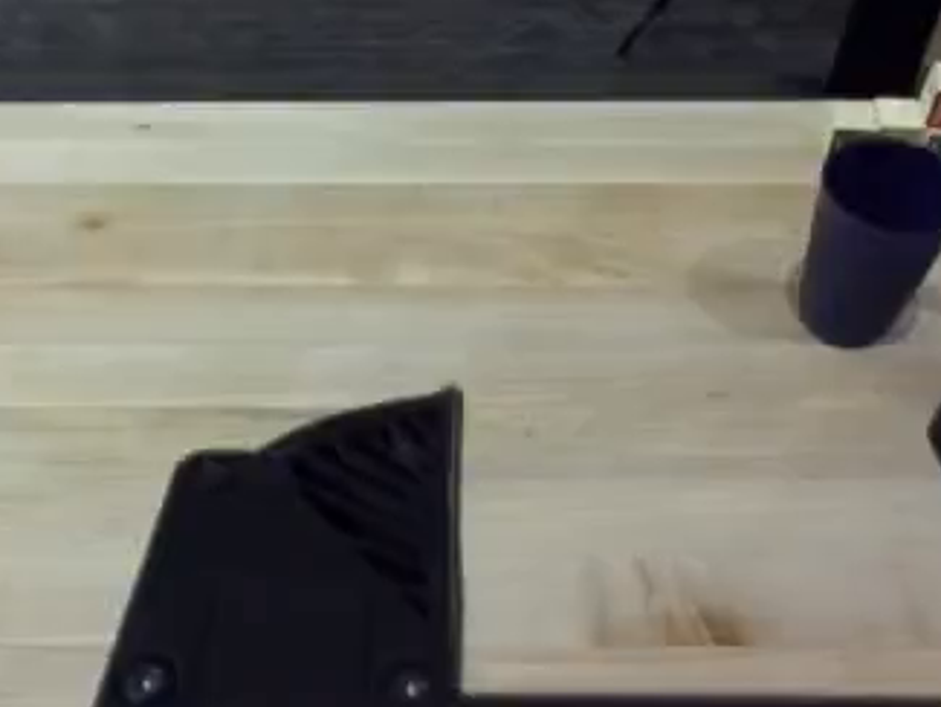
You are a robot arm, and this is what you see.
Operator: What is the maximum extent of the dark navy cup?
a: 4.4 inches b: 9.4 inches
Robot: a
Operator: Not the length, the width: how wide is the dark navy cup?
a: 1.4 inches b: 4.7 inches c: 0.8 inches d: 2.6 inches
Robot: d
